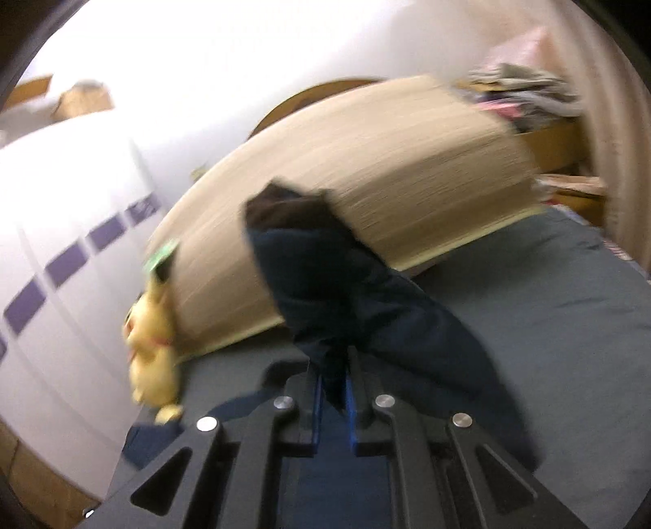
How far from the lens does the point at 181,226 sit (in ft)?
2.24

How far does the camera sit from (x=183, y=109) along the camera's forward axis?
4.470ft

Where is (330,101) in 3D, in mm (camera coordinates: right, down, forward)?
(8, -510, 567)

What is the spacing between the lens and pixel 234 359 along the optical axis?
60.0cm

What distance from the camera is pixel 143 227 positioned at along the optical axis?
5.321ft

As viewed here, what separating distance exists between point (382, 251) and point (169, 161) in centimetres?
207.5

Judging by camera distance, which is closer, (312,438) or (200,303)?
(312,438)

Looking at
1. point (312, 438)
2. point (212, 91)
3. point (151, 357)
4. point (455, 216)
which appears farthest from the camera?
point (212, 91)

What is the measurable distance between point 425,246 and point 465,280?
164mm

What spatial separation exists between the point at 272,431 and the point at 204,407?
55.3cm

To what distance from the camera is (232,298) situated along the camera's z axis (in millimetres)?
568

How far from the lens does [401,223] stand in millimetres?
378

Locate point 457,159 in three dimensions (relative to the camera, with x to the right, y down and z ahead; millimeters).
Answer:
(201, -191, 314)

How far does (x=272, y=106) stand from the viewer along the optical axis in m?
1.42

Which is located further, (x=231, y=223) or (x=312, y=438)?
(x=231, y=223)

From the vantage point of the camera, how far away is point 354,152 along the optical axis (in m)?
0.41

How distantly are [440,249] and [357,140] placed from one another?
25.5cm

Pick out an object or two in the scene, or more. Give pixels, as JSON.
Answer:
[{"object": "jacket", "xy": [325, 285]}]
